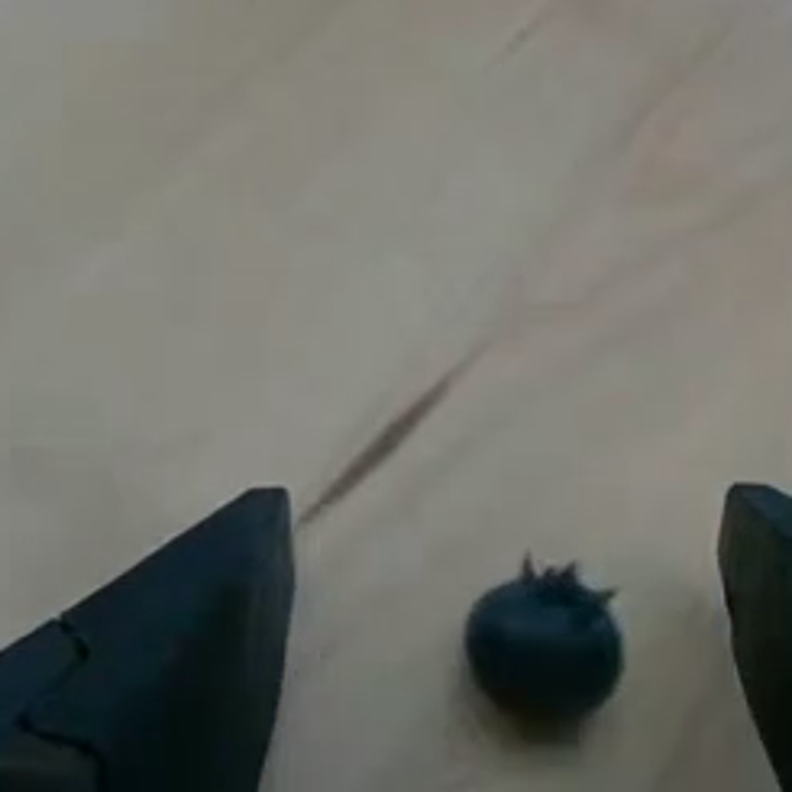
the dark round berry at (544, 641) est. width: 0.7 inches
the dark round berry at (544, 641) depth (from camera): 4.5 inches
